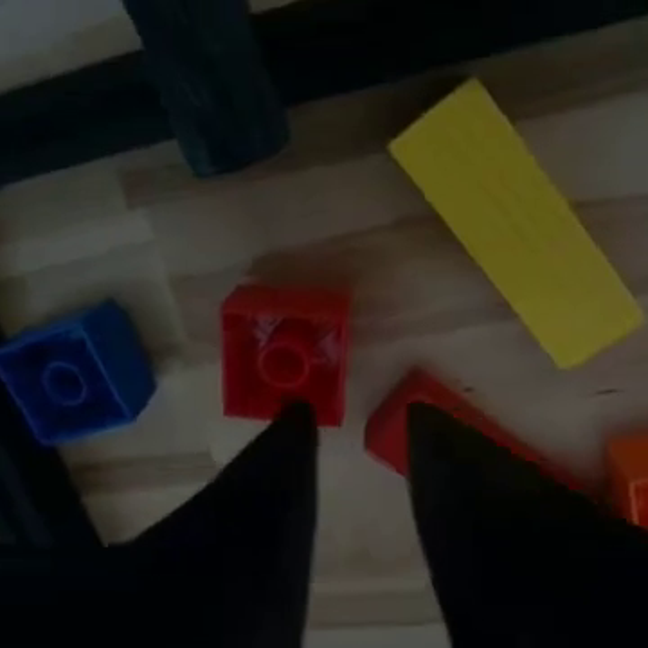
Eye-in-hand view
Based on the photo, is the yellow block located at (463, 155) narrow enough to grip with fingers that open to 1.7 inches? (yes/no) Yes.
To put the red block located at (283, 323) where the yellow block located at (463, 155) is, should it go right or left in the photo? right
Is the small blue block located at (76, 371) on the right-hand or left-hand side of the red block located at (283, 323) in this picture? left
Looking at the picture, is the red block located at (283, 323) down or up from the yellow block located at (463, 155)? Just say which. down
